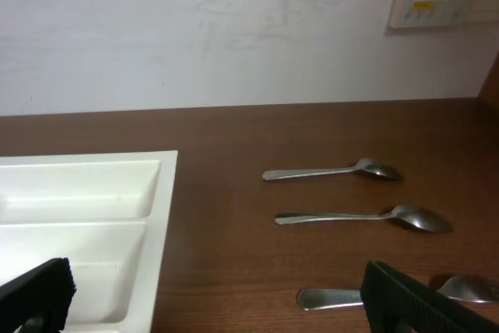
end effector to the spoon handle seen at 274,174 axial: 30 centimetres
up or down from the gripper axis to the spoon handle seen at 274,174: down
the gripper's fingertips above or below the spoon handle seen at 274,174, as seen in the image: below
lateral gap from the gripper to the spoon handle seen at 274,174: 8 centimetres to the right
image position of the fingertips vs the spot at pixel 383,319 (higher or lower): higher
